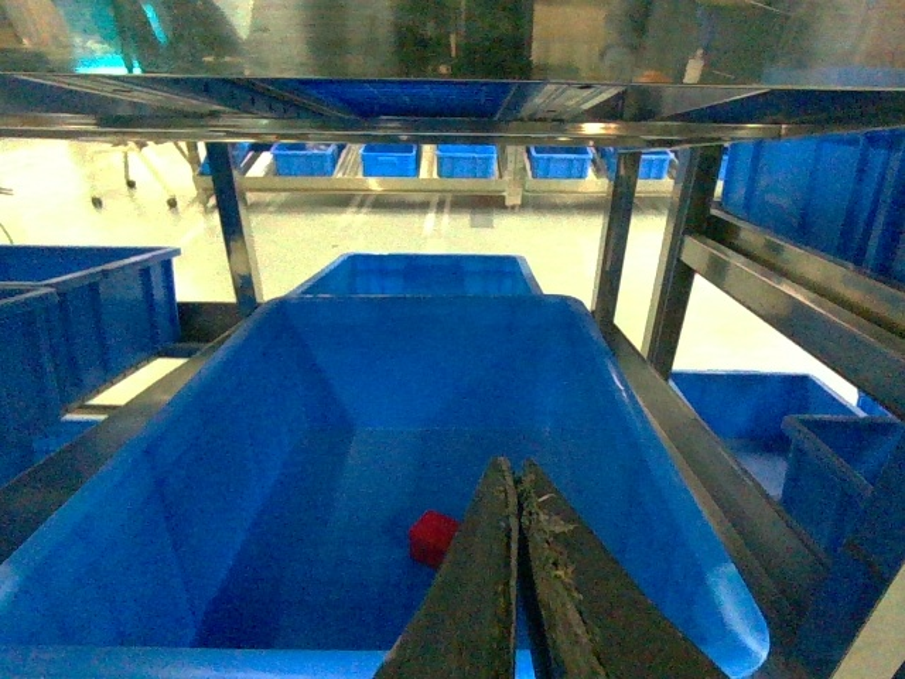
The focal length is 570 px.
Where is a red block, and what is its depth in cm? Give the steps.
Location: (426, 552)
Endpoints: (419, 560), (440, 514)
Apparent size = sqrt((440 - 419)**2 + (560 - 514)**2) = 51 px
Actual size ~ 4.1 cm
Distance from the camera = focal length * actual size / apparent size = 570 * 4.1 / 51 = 45.8 cm
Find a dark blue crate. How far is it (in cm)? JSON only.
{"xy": [115, 290], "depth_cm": 87.2}
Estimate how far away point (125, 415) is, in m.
0.641
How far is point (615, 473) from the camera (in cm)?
40.4
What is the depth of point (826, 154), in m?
0.725
